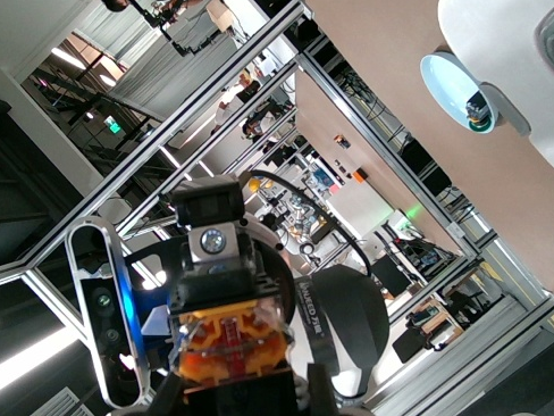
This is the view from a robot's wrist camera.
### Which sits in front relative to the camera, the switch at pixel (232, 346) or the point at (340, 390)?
The switch at pixel (232, 346)

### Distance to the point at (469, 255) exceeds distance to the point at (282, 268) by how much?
Around 1726 mm

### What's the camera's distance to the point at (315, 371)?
Around 146 mm

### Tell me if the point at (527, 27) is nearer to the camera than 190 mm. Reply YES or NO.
NO

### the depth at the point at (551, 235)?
Around 982 mm

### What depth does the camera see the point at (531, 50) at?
Around 327 mm

